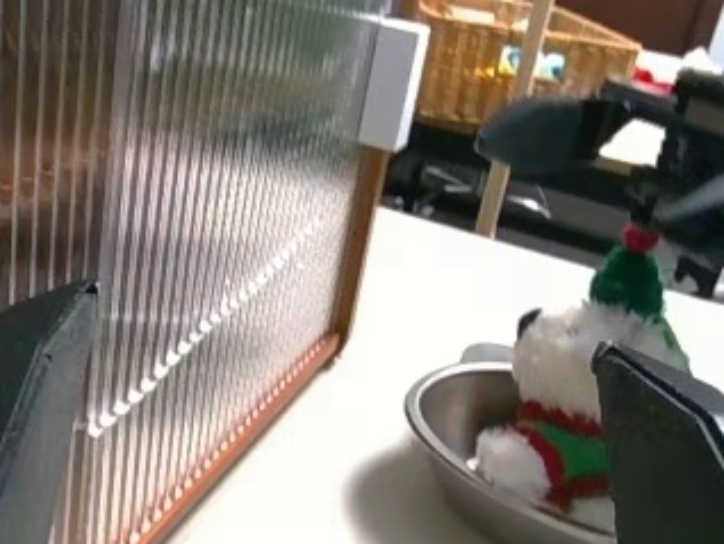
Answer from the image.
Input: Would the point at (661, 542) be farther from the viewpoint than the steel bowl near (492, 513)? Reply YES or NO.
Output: NO.
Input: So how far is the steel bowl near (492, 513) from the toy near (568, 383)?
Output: 6.1 centimeters.
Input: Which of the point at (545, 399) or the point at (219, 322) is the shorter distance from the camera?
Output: The point at (219, 322).
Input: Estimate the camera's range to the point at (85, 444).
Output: 25.1 centimeters.
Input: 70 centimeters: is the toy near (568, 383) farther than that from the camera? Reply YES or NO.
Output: NO.
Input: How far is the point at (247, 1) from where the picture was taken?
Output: 26.5 centimeters.
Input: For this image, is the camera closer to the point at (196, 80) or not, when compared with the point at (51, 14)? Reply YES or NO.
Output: NO.
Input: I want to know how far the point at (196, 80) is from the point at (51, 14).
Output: 6.9 centimeters.
